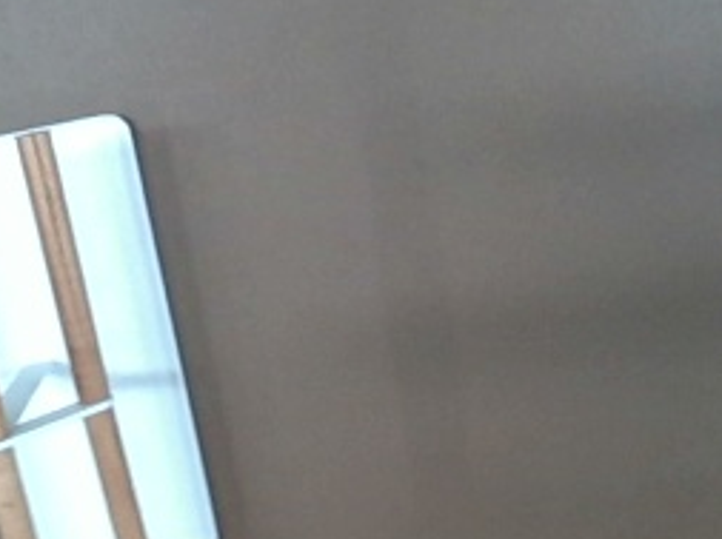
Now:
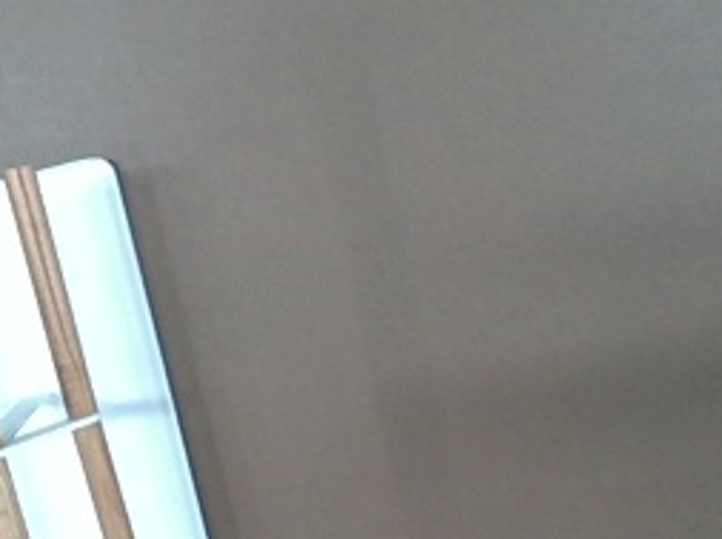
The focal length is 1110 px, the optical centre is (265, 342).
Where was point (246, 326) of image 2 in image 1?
[265, 300]
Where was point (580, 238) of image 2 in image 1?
[622, 221]
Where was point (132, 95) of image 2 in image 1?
[152, 48]
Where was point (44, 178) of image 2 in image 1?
[57, 140]
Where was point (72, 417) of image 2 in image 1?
[84, 402]
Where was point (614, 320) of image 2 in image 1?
[651, 309]
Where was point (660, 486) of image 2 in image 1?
[685, 480]
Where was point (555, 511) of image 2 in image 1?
[575, 503]
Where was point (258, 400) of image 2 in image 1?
[273, 378]
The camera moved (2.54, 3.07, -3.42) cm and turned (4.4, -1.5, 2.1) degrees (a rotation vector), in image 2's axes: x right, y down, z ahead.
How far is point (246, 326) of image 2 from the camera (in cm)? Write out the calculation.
Same point in image 1: (265, 300)
Lens distortion: small
Corrected for the turn = (265, 300) rotated by (-4.4, 1.5, -2.1) degrees = (294, 385)
Shift in y = 385 - 326 = 59 px
Pixels from centre = 385 - 342 = 43 px
Depth = (focal length * move down - pixels from centre * move ahead) / shift = (1110 * 3.07 - 43 * (-3.42)) / 59 = (3407.7 - (-147.06)) / 59 = 3554.76 / 59 = 60.3 cm
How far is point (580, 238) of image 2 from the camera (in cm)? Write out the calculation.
Same point in image 1: (622, 221)
Lens distortion: small
Corrected for the turn = (622, 221) rotated by (-4.4, 1.5, -2.1) degrees = (649, 292)
Shift in x = 649 - 580 = 69 px
Pixels from centre = 649 - 265 = 384 px
Depth = (focal length * move right - pixels from centre * move ahead) / shift = (1110 * 2.54 - 384 * (-3.42)) / 69 = (2819.4 - (-1313.28)) / 69 = 4132.68 / 69 = 59.9 cm
